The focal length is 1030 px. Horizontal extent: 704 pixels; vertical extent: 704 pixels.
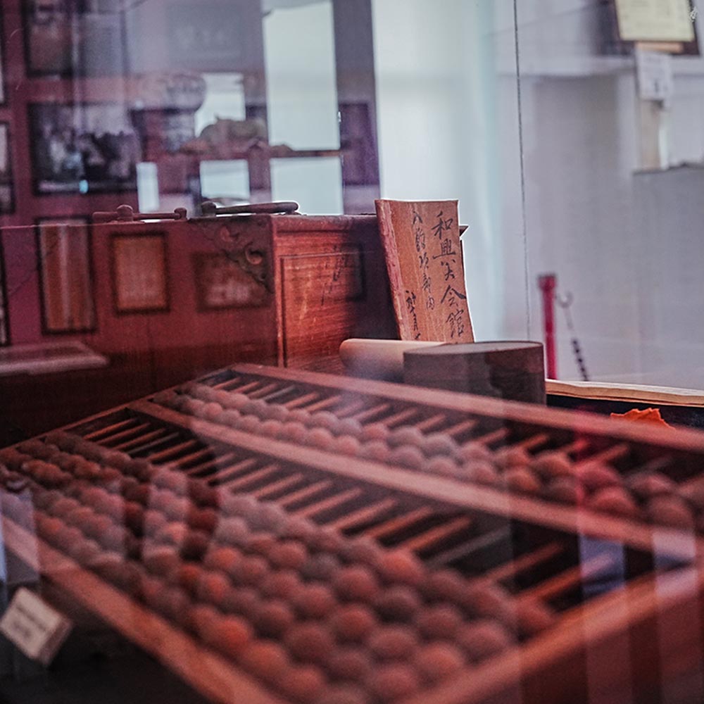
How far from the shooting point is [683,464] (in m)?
0.79

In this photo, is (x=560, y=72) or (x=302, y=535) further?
(x=560, y=72)

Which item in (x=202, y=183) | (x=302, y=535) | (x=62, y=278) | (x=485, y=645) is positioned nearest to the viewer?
(x=485, y=645)

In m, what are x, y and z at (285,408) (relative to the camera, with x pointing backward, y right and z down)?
(-1.11, -0.07, 0.06)

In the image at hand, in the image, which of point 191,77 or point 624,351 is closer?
point 191,77

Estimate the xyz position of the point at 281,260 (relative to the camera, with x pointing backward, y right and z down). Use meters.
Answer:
(-1.40, -0.10, -0.12)

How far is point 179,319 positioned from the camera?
126cm

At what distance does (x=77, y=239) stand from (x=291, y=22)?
43.8 inches

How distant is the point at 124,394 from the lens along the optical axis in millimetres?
1312

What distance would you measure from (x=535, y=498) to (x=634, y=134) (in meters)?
3.33

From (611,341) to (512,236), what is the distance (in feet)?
4.90

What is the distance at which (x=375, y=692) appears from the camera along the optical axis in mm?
604

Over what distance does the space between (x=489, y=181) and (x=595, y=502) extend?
125 cm

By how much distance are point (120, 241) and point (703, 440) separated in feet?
2.51

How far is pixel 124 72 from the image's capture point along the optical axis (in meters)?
1.96

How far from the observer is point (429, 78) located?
5.57ft

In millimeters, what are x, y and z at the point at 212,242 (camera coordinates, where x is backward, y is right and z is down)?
(-1289, -174, -137)

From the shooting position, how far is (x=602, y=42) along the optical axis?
12.4 feet

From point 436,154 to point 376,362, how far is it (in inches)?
22.3

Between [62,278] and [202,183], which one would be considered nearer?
[62,278]

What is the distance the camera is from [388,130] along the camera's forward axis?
1892mm

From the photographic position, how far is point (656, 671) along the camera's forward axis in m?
0.61

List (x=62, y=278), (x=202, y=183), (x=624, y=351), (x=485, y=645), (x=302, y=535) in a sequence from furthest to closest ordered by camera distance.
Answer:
(x=624, y=351), (x=202, y=183), (x=62, y=278), (x=302, y=535), (x=485, y=645)
